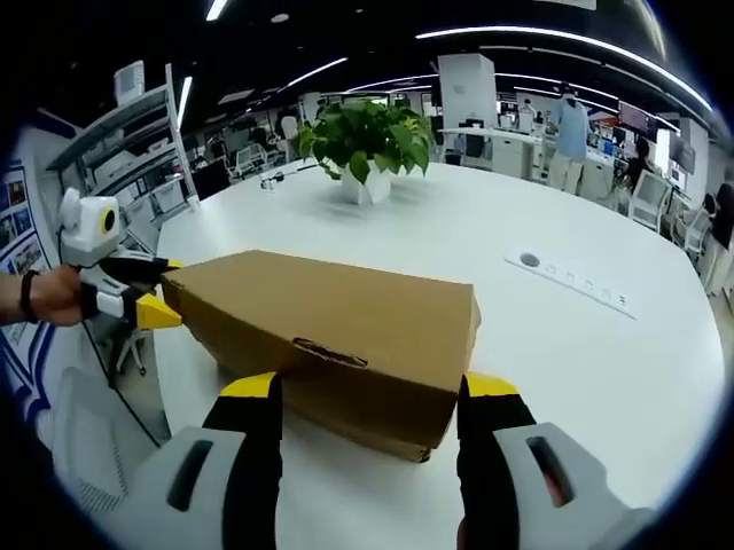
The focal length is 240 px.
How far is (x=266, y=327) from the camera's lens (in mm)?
115

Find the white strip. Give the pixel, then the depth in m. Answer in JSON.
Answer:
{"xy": [574, 279], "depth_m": 0.313}

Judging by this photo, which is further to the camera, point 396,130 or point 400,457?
point 396,130

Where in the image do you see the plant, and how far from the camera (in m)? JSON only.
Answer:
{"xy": [365, 143], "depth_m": 0.517}

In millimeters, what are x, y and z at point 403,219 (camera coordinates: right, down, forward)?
(82, -122, 552)

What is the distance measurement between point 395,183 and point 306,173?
1.931ft

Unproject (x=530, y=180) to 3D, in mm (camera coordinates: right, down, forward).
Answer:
(2097, -1180, 2452)

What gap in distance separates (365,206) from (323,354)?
58.7 centimetres

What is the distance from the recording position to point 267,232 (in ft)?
2.01

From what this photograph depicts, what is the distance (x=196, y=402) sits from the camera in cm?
22.5

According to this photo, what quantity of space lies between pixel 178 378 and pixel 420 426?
1.197ft

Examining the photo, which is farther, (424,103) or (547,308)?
(424,103)

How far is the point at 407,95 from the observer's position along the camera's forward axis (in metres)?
4.63

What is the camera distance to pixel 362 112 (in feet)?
1.51

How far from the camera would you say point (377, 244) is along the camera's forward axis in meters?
0.48

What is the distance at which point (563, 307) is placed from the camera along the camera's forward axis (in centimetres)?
27.3

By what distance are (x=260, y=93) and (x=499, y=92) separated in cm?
578.0

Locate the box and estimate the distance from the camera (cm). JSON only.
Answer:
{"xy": [333, 327], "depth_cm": 11.7}

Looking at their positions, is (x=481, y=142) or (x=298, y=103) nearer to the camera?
(x=481, y=142)

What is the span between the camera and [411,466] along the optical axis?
0.16 metres
